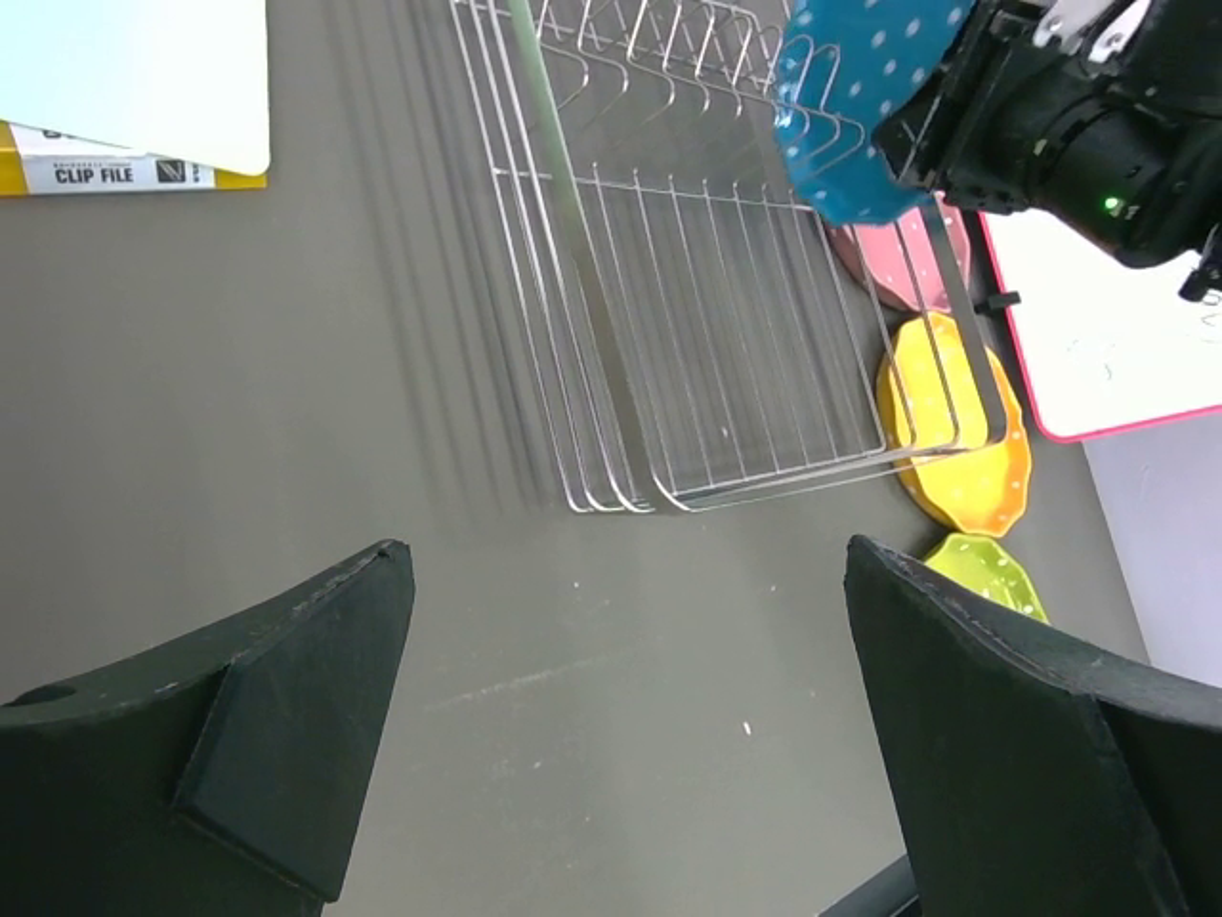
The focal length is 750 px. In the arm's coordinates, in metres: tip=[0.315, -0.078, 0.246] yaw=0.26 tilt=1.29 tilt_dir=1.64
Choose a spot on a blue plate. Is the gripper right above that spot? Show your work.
Blue plate: pixel (854, 58)
Where the gripper would land: (345, 653)
Offset right in the image ≈ 0.196 m
Offset up in the image ≈ 0.322 m
Image right, in the arm's axes = (cos(yaw), sin(yaw)) = (cos(0.26), sin(0.26)) = (0.966, 0.257)
Image up, in the arm's axes = (-sin(yaw), cos(yaw)) = (-0.257, 0.966)
Move = offset right * image right + offset up * image up = 0.196 * (0.966, 0.257) + 0.322 * (-0.257, 0.966) = (0.107, 0.361) m
Target = tip + move = (0.315, -0.078) + (0.107, 0.361) = (0.422, 0.283) m
Length of the move = sqrt(0.107^2 + 0.361^2) = 0.377 m
Lined up (within 0.02 m)? 0.377 >= 0.02, so no
